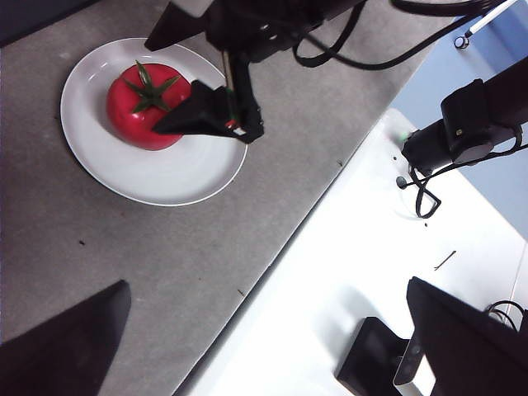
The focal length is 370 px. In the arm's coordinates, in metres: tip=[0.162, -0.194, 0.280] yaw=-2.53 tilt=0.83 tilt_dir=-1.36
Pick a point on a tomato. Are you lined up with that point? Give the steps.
Tomato: at (143, 103)
Going straight down, the gripper lands at: (161, 329)
Error right in the picture ≈ -0.044 m
Error up in the picture ≈ 0.191 m
Picture right, in the arm's axes = (cos(yaw), sin(yaw)) = (cos(-2.53), sin(-2.53)) = (-0.819, -0.574)
Picture up, in the arm's axes = (-sin(yaw), cos(yaw)) = (0.574, -0.819)
Move = error right × picture right + error up × picture up = -0.044 × (-0.819, -0.574) + 0.191 × (0.574, -0.819) = (0.146, -0.131) m
New position = tip + move = (0.162, -0.194) + (0.146, -0.131) = (0.308, -0.325) m
Distance to move = √(0.146² + (-0.131)²) = 0.196 m
Lined up (within 0.02 m)? 0.196 ≥ 0.02, so no
